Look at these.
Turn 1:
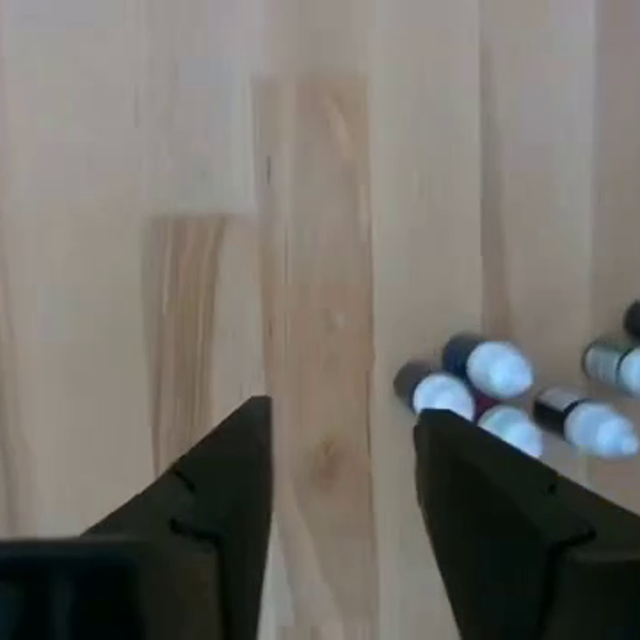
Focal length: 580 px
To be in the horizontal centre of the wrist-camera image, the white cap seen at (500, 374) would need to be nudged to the left.
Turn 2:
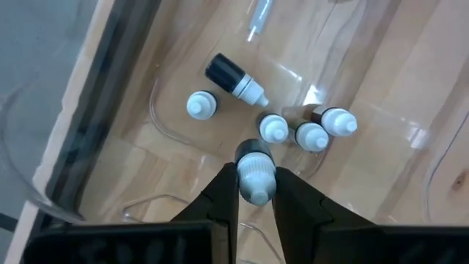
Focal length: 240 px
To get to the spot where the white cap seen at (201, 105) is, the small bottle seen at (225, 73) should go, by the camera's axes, 1.3 cm to the left, 2.4 cm down and 1.9 cm back.
